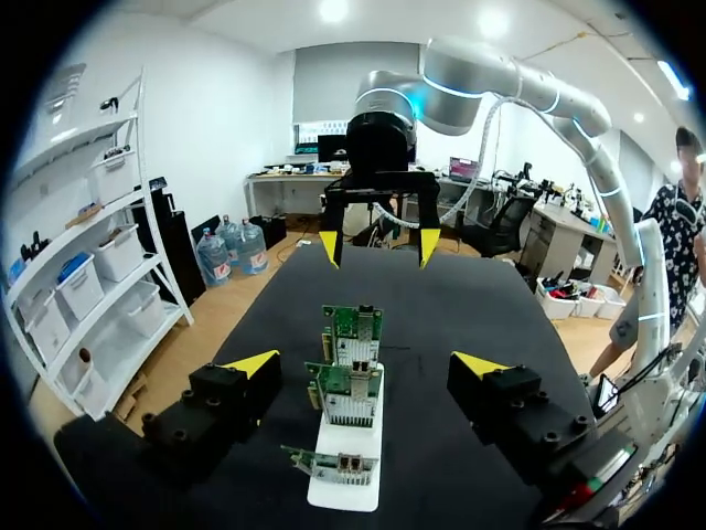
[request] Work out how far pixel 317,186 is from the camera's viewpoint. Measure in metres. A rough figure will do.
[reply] about 3.08 metres
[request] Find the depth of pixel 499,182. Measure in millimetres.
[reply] about 2158 millimetres
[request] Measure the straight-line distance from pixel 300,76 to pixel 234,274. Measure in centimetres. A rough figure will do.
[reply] about 280 centimetres
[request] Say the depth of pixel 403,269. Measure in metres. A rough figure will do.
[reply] about 0.60 metres
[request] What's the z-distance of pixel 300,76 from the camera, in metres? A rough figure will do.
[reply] about 2.33 metres
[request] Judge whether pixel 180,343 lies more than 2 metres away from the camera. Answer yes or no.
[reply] no
